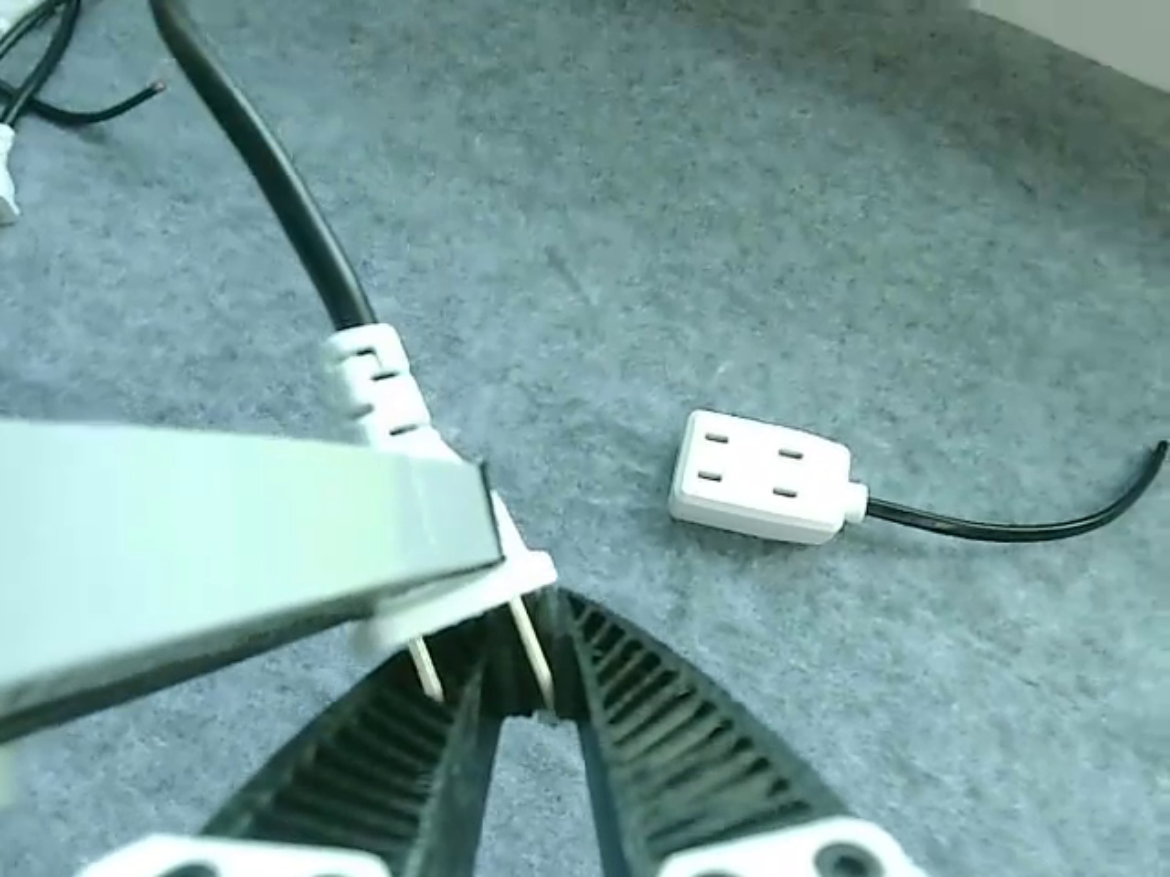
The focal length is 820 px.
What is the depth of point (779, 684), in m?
0.233
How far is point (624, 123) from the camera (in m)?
0.340
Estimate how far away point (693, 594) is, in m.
0.243
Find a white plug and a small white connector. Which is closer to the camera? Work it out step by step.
White plug: at (750, 475), depth: about 24.2 cm
Small white connector: at (10, 211), depth: about 28.4 cm
Depths: 24.2 < 28.4
Answer: white plug
